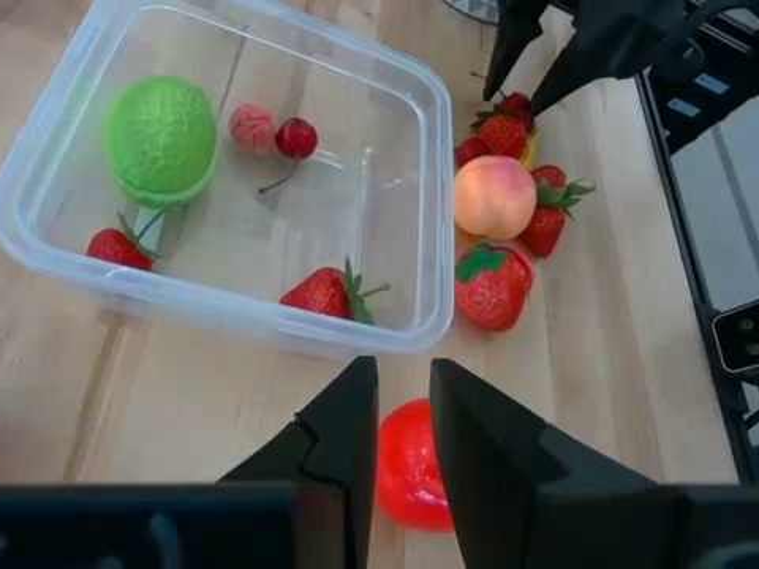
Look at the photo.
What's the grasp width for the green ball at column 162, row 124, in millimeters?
49 millimeters.

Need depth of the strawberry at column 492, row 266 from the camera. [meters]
0.274 meters.

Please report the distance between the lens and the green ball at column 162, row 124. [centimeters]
22.0 centimeters.

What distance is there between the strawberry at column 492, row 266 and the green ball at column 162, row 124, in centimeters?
17.6 centimeters.

